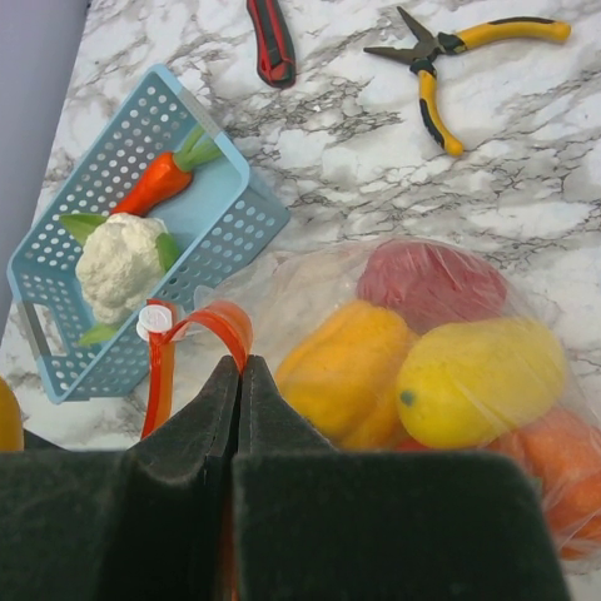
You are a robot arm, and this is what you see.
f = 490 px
The yellow fruit seen at (477, 381) measures 6 cm across.
A straight line from the orange carrot seen at (165, 178) to the white cauliflower seen at (118, 269) would be 12 cm long.
The range from the camera to the white cauliflower is 46 cm.
